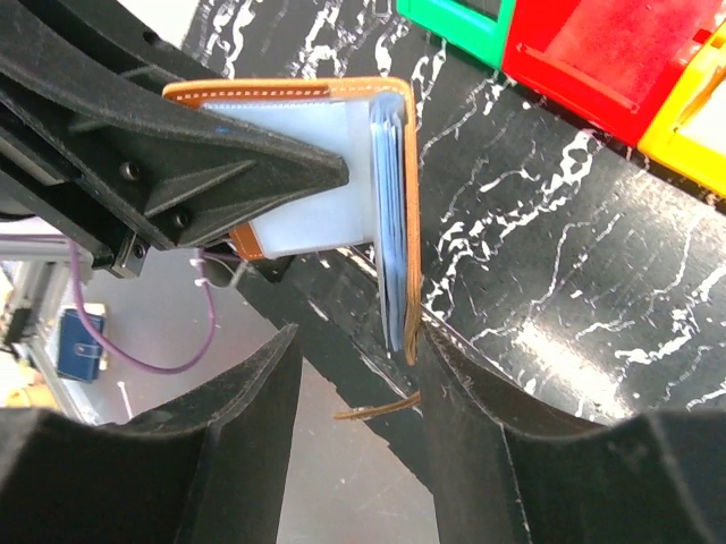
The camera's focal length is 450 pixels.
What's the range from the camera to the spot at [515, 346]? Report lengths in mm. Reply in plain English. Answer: The spot at [515, 346] has a depth from the camera of 381 millimetres.
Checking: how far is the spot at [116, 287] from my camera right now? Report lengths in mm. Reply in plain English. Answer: Seen from the camera, the spot at [116, 287] lies at a depth of 705 millimetres.
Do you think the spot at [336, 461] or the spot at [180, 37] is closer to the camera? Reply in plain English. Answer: Of the spot at [336, 461] and the spot at [180, 37], the one in front from the camera's view is the spot at [336, 461].
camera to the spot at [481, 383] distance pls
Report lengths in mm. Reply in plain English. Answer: Measured from the camera, the spot at [481, 383] is 94 millimetres away.
